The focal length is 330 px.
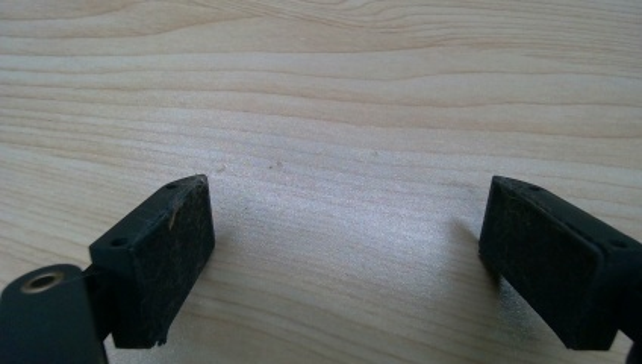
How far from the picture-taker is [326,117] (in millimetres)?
133

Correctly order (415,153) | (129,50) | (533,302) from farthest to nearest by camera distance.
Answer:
1. (129,50)
2. (415,153)
3. (533,302)

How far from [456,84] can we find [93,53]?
16.1cm

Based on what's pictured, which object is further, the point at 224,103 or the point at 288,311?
the point at 224,103

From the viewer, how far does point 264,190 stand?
4.68 inches

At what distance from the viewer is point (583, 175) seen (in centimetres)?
12.4

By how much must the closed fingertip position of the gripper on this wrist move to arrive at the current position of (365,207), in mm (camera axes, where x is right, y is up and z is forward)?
(7, -2, 4)

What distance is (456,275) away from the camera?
0.107m

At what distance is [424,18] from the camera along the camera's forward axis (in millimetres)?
159

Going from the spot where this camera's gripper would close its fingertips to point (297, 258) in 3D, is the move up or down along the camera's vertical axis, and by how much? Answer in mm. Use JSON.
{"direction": "down", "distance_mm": 19}

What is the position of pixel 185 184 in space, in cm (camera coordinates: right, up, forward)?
(-3.5, -0.1, 8.4)

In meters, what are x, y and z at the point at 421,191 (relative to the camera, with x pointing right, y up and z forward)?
(0.037, -0.004, 0.120)

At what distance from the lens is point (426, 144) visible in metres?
0.128

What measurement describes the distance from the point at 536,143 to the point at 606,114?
1.45 inches

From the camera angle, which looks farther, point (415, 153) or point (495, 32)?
point (495, 32)

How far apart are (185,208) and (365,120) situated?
8.0 centimetres

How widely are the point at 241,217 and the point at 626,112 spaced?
0.533ft

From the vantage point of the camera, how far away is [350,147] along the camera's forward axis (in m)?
0.127

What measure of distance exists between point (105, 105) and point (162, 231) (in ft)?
0.310

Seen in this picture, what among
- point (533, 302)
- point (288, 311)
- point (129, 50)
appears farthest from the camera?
point (129, 50)

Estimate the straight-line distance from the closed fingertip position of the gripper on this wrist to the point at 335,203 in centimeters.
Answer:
0.6

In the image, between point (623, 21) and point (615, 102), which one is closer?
point (615, 102)

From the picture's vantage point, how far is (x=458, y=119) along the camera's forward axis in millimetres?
134

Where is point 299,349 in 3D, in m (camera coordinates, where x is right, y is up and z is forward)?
(-0.006, -0.049, 0.096)

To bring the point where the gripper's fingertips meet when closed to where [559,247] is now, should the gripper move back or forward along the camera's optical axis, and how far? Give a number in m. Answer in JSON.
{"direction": "back", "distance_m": 0.045}

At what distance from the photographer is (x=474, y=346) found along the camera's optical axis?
0.320 feet

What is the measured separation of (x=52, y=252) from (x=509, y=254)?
0.454 ft
